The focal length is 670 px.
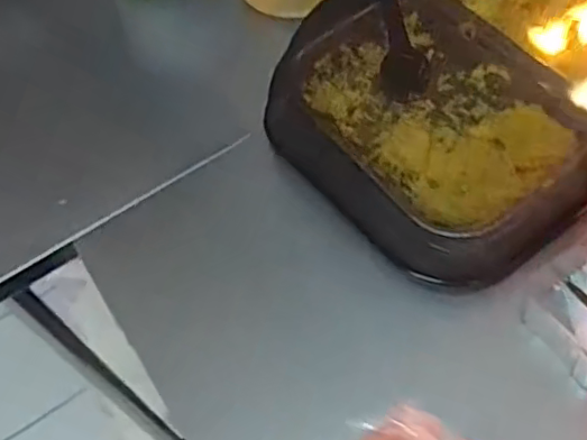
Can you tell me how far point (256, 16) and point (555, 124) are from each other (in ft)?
1.523

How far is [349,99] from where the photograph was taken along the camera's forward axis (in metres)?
0.736

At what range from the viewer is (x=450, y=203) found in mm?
621

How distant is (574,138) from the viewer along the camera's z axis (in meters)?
0.616

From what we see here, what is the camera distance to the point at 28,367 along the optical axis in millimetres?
1592

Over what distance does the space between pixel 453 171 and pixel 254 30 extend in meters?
0.429

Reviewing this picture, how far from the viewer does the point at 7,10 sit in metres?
1.685

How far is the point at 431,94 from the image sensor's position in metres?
0.716

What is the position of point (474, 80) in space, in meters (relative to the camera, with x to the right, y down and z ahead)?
(0.199, -0.152, 0.706)

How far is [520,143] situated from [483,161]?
0.132 ft

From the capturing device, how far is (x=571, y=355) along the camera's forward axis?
554 millimetres

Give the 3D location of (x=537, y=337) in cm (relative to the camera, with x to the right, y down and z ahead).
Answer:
(21.9, 10.5, 58.1)

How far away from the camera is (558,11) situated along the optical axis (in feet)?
2.185

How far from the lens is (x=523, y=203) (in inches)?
22.45

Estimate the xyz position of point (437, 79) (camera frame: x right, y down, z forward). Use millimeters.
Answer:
(161, -156, 718)
